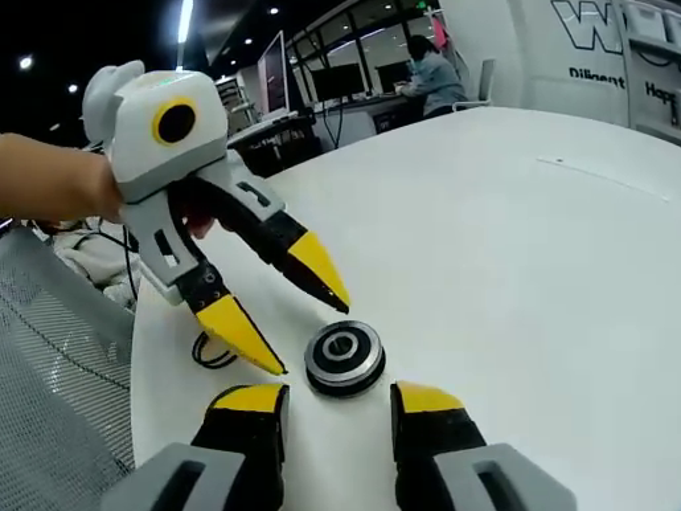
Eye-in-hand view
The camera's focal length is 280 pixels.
Is the spot at pixel [520, 62] nearer to the point the photo was taken from than the spot at pixel [542, 311]? (Y/N)
Answer: N.
does the spot at pixel [487, 250] sit closer to the lens than the spot at pixel [541, 401] does
(Y/N)
Answer: N.
Can you tell how far the spot at pixel [556, 307] is from the camera? Roughly is fine.
Answer: Roughly 14 cm.
Estimate depth: the spot at pixel [184, 367]. Roughly is fine.
Answer: Roughly 18 cm.
